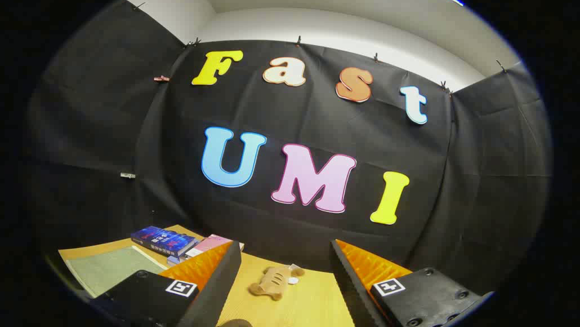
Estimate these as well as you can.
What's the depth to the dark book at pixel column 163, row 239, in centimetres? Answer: 57cm.
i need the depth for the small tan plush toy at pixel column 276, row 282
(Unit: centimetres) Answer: 51cm.
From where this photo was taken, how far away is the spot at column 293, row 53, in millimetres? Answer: 969mm.
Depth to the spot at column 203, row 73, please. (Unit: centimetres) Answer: 105cm.
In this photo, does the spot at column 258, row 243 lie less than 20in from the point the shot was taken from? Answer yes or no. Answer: No.
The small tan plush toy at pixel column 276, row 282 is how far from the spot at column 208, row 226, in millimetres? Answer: 578mm.
